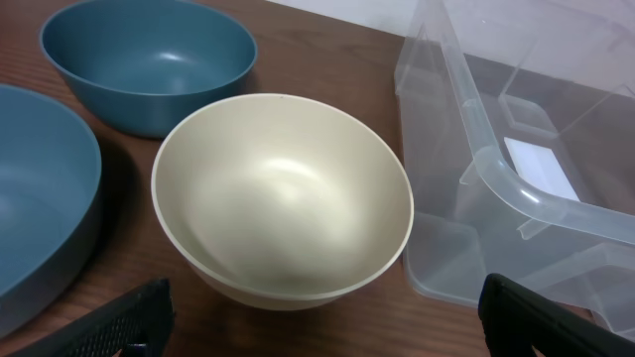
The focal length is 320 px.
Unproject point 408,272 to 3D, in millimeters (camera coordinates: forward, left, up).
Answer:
(258, -71, -75)

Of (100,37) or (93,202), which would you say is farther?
(100,37)

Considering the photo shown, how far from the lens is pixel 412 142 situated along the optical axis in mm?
324

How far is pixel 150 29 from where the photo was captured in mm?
343

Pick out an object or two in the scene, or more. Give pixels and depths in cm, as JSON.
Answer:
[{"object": "cream bowl", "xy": [283, 198], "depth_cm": 27.5}]

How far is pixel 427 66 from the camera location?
0.315m

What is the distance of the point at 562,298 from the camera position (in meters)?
0.246

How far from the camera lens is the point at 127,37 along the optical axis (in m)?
0.333

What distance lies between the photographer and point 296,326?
213 mm

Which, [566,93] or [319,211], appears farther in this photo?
[566,93]

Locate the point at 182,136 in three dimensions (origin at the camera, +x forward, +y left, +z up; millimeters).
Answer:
(220, 94, 29)

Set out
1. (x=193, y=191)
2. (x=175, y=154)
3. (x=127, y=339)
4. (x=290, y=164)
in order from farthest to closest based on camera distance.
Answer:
(x=290, y=164) > (x=193, y=191) > (x=175, y=154) > (x=127, y=339)

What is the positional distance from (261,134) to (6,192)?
0.183m

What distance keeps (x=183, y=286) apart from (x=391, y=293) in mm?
149

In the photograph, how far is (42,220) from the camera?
216 millimetres

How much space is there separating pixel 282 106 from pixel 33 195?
191 mm

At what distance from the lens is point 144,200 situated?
24.5 centimetres

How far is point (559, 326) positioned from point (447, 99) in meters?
0.198
